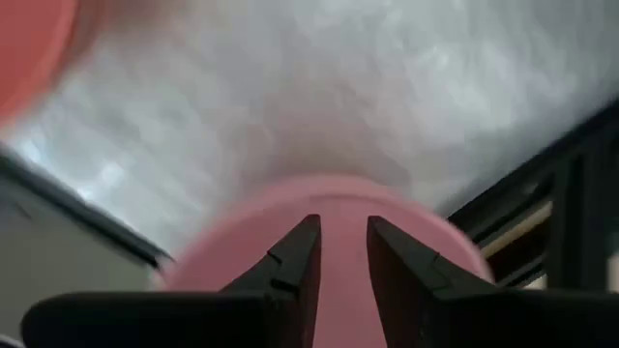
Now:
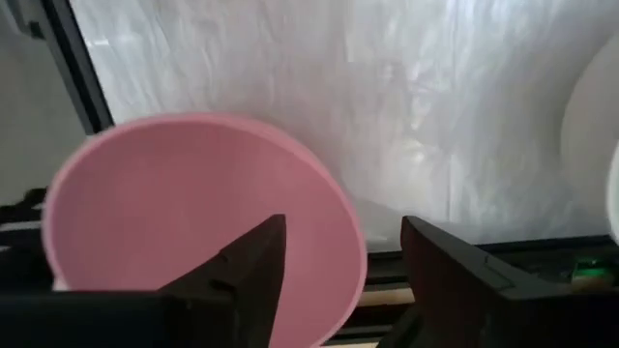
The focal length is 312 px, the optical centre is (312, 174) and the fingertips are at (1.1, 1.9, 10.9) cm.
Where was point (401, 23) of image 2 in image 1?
out of view
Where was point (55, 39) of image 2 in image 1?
[58, 210]
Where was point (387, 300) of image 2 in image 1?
[515, 235]
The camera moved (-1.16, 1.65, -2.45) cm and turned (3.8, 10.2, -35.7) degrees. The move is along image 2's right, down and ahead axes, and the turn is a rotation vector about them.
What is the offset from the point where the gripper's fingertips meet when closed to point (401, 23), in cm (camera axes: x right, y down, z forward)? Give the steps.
Match in image 1: out of view, so can't triangulate
Estimated depth: about 18.0 cm
Right of the camera = (x - centre x) * depth / focal length = (401 - 312) * 18.0 / 312 = 5.1 cm
Down from the camera = (y - centre y) * depth / focal length = (23 - 174) * 18.0 / 312 = -8.7 cm
Offset = (right, down, depth) - fingertips = (5.1, -8.7, 18.0) - (1.1, 1.9, 10.9) = (4.0, -10.6, 7.1) cm
Is that point where the fingertips would close? no
